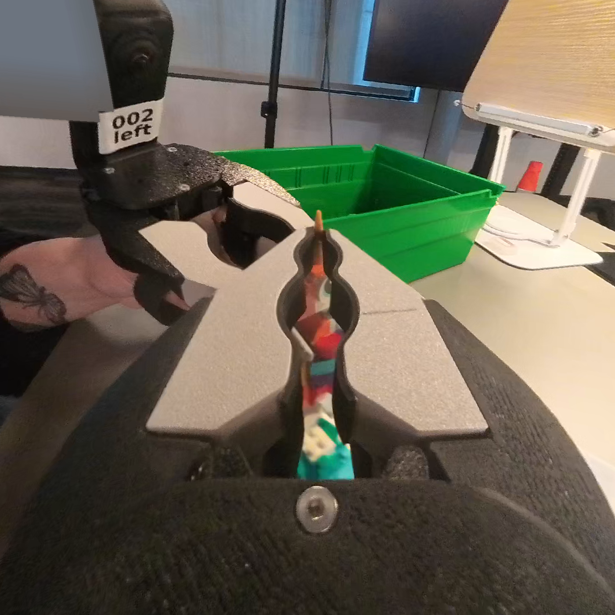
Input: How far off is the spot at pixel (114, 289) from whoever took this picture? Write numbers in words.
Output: two hundred twenty-two millimetres
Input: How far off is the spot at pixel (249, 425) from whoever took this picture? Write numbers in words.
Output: seventy-one millimetres
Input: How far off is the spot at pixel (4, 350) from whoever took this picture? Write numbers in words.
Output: two hundred seventy millimetres
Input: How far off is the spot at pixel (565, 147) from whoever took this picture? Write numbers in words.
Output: one thousand five hundred sixteen millimetres
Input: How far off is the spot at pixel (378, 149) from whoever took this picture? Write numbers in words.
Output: five hundred millimetres
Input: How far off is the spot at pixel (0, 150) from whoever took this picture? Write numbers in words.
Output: two thousand four hundred ninety-two millimetres
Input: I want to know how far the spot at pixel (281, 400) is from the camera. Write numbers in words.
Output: seventy-three millimetres
